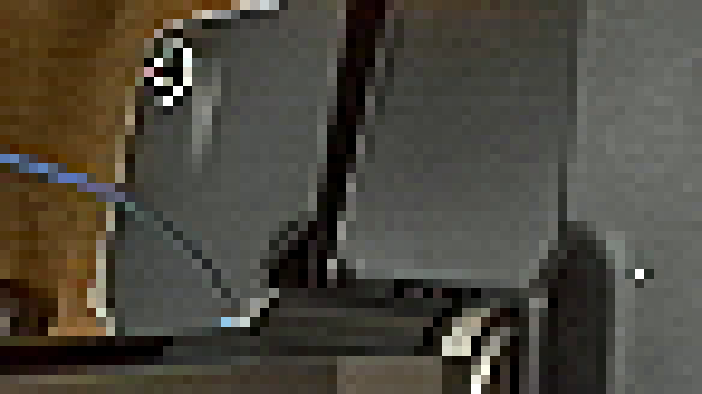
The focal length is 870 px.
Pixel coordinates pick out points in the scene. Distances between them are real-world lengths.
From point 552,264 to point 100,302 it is 41.9 centimeters.
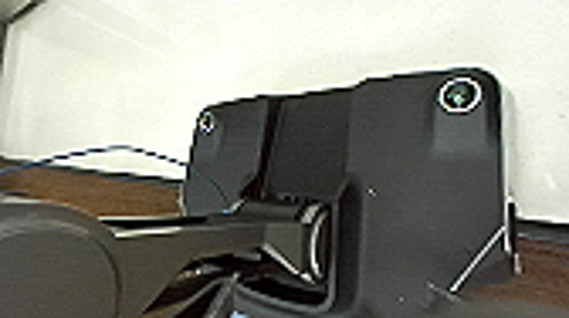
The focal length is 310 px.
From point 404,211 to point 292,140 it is 28.1 centimeters.
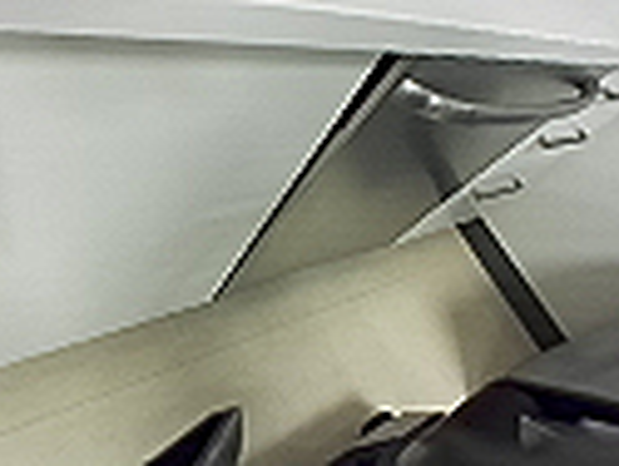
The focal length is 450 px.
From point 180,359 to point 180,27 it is 86.0 centimeters.
